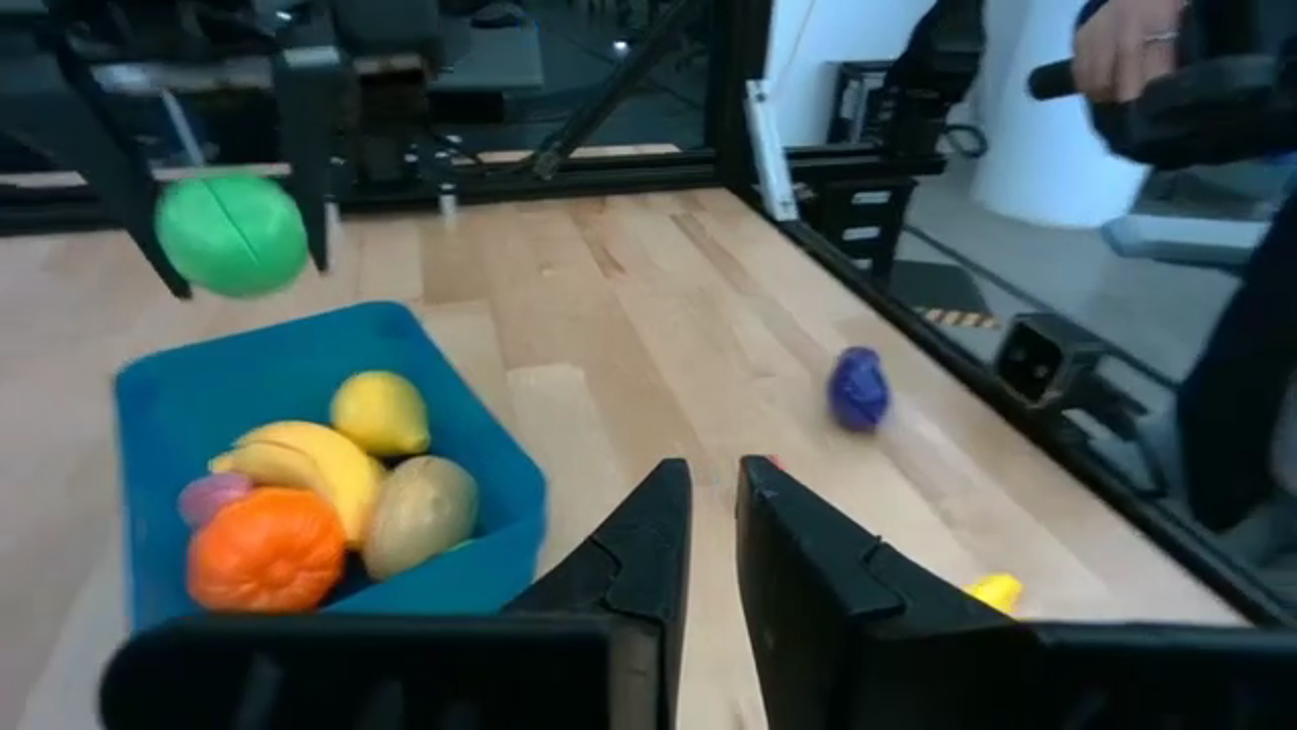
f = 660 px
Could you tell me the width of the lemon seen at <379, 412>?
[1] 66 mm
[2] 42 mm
2

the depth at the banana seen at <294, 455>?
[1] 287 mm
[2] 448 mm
1

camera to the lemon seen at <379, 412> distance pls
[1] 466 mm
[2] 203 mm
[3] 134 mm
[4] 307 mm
4

